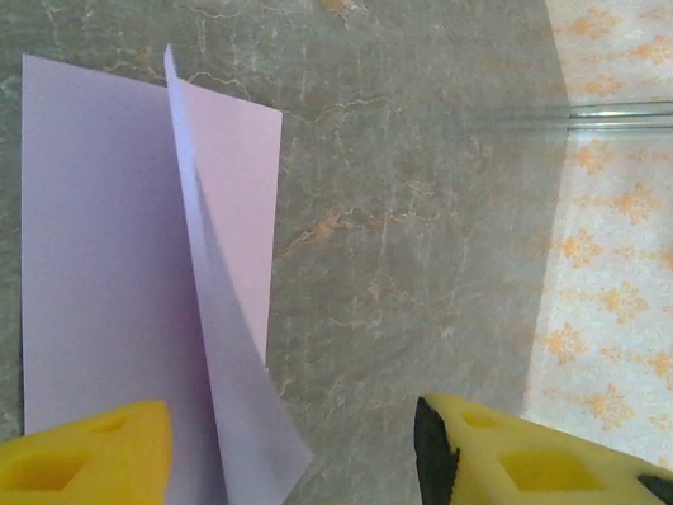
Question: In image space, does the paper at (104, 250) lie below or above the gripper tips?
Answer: above

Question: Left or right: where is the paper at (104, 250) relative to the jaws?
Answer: left

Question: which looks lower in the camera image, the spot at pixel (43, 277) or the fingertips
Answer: the fingertips

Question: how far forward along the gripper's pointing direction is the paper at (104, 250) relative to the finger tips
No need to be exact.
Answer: 6 centimetres

